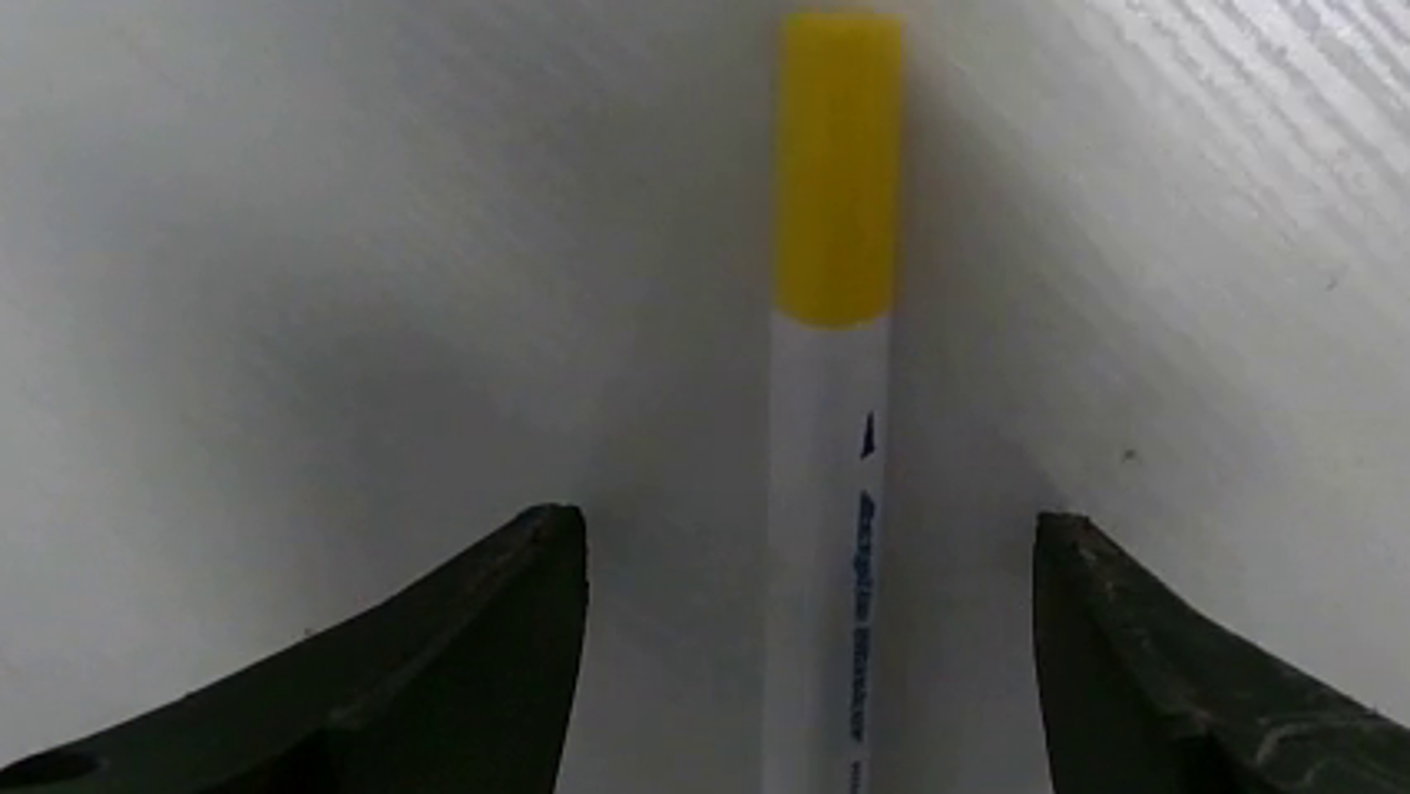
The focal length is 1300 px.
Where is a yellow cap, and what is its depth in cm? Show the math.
Pixel: (839, 170)
Opposite edges: (832, 326), (843, 15)
Span in the image = √((843 - 832)² + (326 - 15)²) = 311 px
Physical span ≈ 3.1 cm
Distance = focal length · physical span / span in the image = 1300 · 3.1 / 311 = 13.0 cm
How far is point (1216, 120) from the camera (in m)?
0.134
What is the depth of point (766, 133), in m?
0.137
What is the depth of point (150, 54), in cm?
13.7
